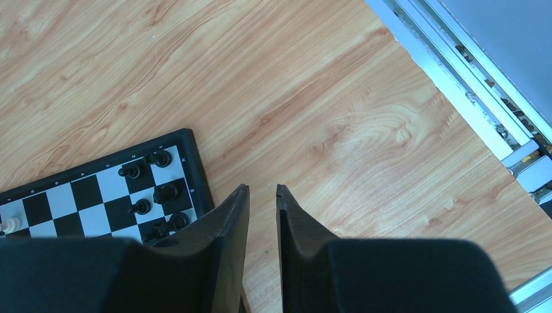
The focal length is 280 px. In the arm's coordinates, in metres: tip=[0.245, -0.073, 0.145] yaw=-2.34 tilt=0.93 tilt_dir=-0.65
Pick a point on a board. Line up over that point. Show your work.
Board: at (73, 205)
Where the gripper would land: (289, 182)
Offset right in the picture: about -0.229 m
Offset up in the picture: about -0.025 m
Picture right, in the arm's axes = (cos(yaw), sin(yaw)) = (cos(-2.34), sin(-2.34)) = (-0.696, -0.718)
Picture up, in the arm's axes = (-sin(yaw), cos(yaw)) = (0.718, -0.696)
Move = offset right * picture right + offset up * picture up = -0.229 * (-0.696, -0.718) + (-0.025) * (0.718, -0.696) = (0.141, 0.182) m
Target = tip + move = (0.245, -0.073) + (0.141, 0.182) = (0.386, 0.109) m
Length of the move = sqrt(0.141^2 + 0.182^2) = 0.230 m
Lined up to begin with (within 0.02 m)? 0.230 >= 0.02, so no
